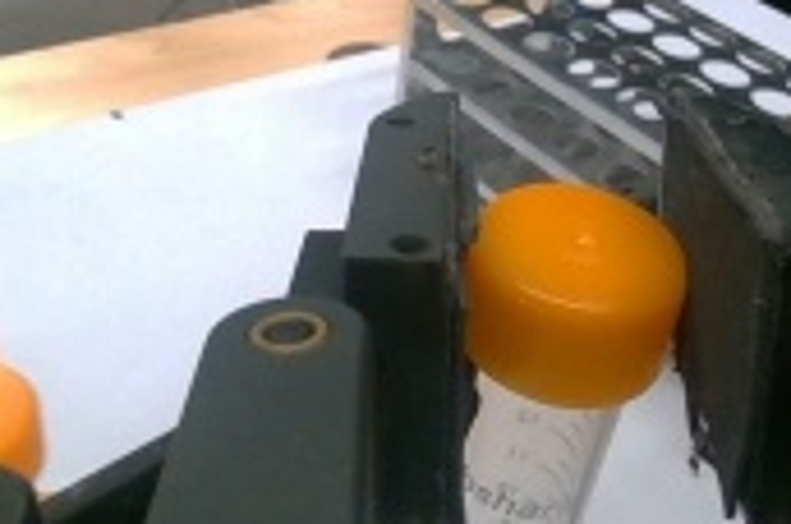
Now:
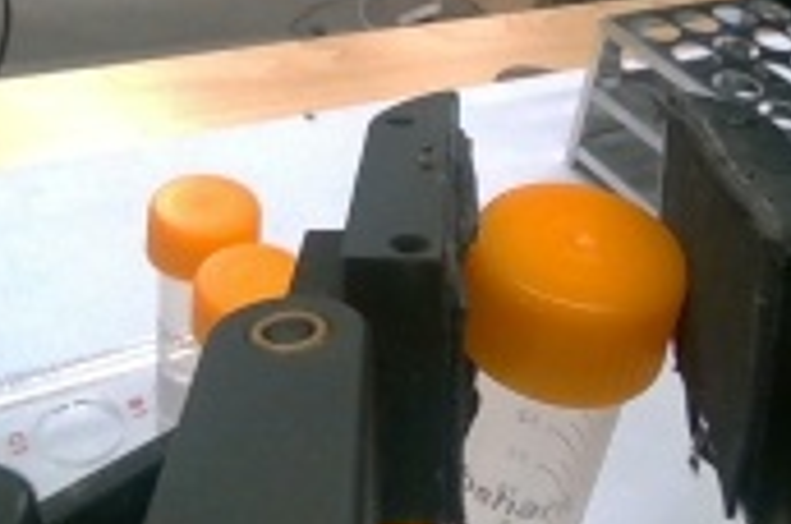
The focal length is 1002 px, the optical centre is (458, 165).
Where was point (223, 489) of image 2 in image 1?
on the gripper
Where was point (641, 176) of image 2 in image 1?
[466, 148]
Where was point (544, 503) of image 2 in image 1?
moved
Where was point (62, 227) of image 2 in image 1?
out of view
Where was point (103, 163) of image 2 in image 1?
out of view
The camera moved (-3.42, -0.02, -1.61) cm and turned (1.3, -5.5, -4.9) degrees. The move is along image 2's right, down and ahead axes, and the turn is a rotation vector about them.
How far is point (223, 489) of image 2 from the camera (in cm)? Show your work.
Match in image 1: it moves with the camera, so can't triangulate
Depth ≈ 5.7 cm
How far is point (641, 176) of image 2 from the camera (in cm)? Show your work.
Match in image 1: (466, 148)
Lens distortion: small
Without the rotation = (466, 148) rotated by (-1.3, 5.5, 4.9) degrees = (563, 176)
Parallax in x = 563 - 641 = -78 px
Pixels from centre = 563 - 458 = 105 px
Depth = (focal length × move right - pixels from centre × move ahead) / parallax = (1002 × (-3.42) - 105 × (-1.61)) / (-78) = (-3426.84 - (-169.05)) / (-78) = -3257.79 / (-78) = 41.8 cm
